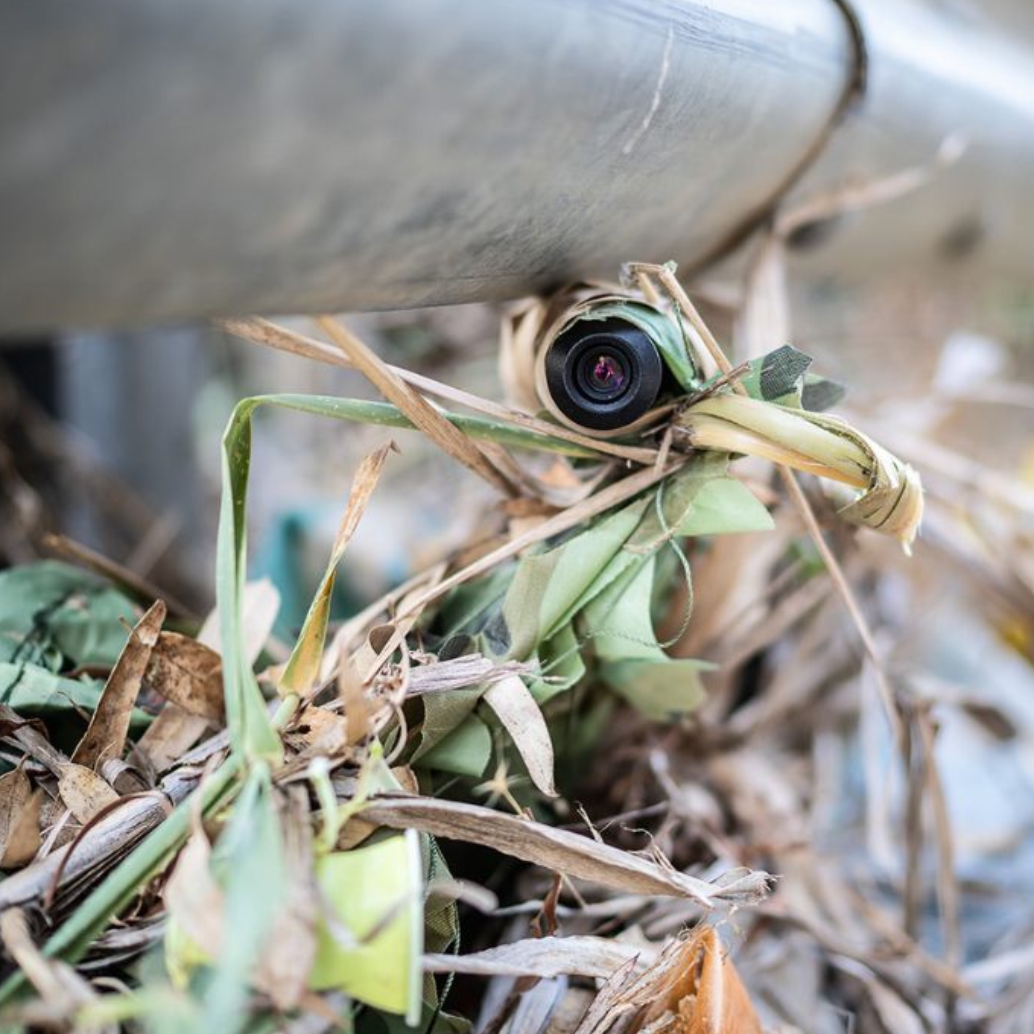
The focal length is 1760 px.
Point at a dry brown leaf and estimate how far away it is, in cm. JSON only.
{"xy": [555, 849], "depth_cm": 32.3}
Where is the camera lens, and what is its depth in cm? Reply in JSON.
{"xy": [602, 373], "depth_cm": 35.2}
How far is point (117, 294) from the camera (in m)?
0.28
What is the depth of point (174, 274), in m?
0.28
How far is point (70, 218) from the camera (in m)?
0.26
